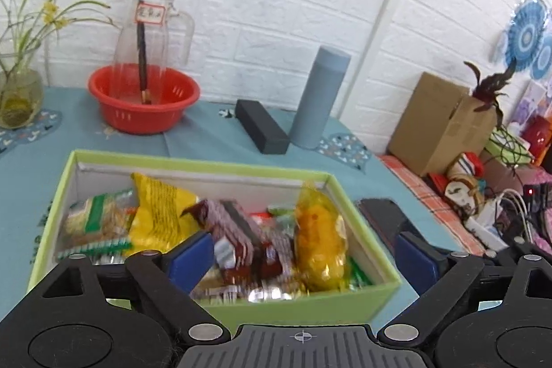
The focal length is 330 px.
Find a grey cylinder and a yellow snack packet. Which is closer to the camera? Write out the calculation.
Grey cylinder: pixel (331, 64), depth ≈ 53.8 cm
Yellow snack packet: pixel (160, 227), depth ≈ 23.6 cm
Comparison: 23.6 < 53.8
Closer: yellow snack packet
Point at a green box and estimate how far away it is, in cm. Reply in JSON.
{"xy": [91, 173], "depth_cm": 27.0}
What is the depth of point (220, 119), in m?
0.598
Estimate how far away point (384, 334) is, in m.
0.061
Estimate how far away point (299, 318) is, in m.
0.230
